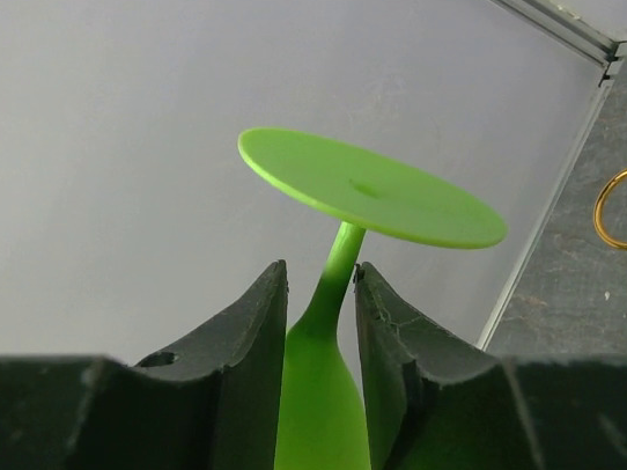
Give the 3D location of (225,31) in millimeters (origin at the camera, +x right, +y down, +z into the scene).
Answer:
(-115, -264, 583)

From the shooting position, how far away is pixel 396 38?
0.636m

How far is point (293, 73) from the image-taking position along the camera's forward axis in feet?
2.026

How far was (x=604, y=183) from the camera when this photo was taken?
0.605 m

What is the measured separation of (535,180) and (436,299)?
262 mm

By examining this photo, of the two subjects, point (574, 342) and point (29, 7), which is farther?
point (574, 342)

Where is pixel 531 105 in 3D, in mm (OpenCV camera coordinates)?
(353, -209, 713)

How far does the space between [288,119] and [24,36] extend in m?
0.331

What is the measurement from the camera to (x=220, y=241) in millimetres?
655

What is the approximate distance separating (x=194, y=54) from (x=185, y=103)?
0.207ft

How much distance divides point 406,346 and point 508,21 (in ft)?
2.405

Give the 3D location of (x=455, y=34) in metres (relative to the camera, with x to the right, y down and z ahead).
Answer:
(0.210, -0.297, 0.653)

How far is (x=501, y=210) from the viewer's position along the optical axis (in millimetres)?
751

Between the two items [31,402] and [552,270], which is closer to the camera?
[31,402]

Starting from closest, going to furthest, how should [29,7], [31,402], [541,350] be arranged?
[31,402] → [29,7] → [541,350]

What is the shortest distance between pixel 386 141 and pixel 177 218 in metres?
0.324

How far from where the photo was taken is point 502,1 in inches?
25.32

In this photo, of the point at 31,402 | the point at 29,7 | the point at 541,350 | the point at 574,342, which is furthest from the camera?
the point at 541,350

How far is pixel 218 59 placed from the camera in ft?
1.935

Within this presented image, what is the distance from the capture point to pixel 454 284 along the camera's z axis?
2.522ft

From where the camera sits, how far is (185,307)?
67.0cm

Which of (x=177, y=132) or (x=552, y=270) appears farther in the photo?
(x=552, y=270)

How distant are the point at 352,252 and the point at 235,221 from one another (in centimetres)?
53.0
